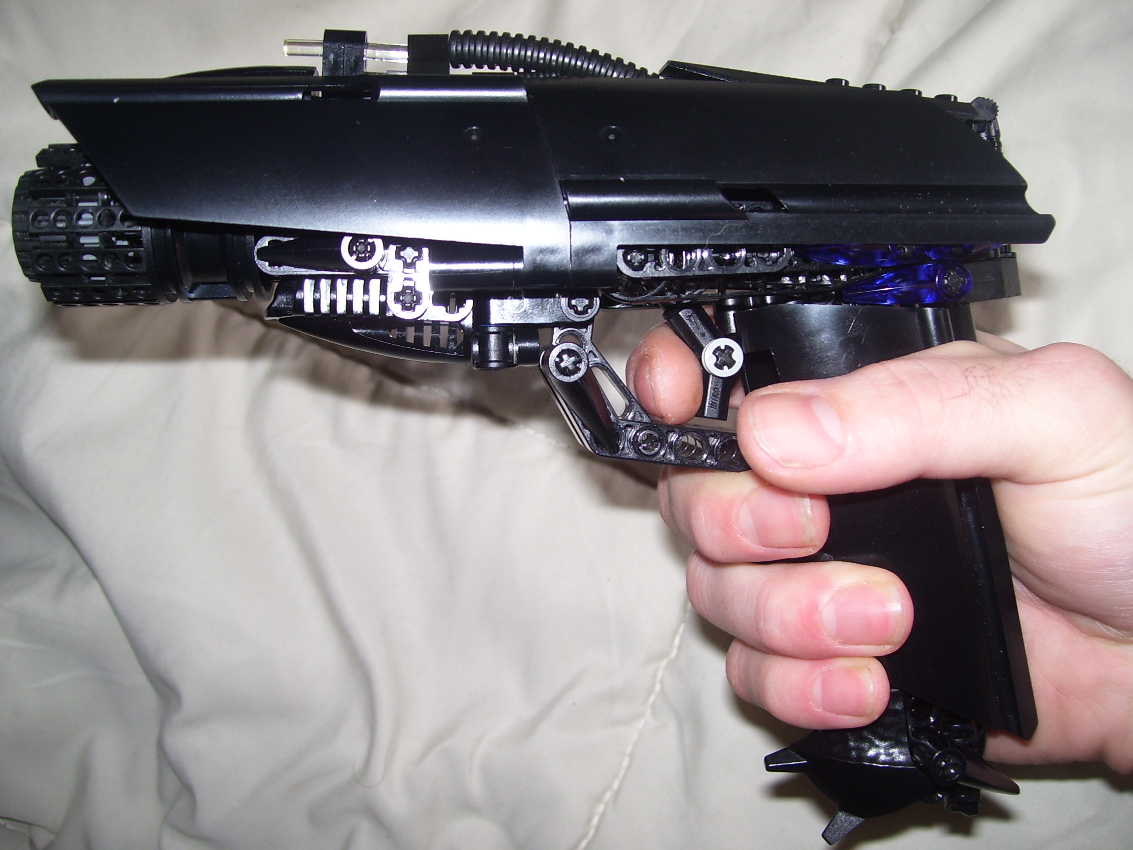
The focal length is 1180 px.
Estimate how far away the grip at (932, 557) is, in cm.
22.8
